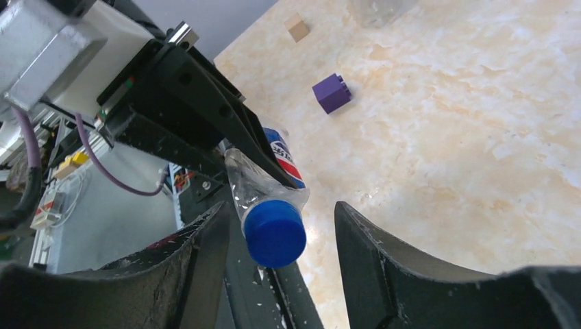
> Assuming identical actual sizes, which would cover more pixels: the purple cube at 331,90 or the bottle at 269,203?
the bottle
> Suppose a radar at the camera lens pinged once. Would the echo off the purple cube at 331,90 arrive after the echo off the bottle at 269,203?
yes
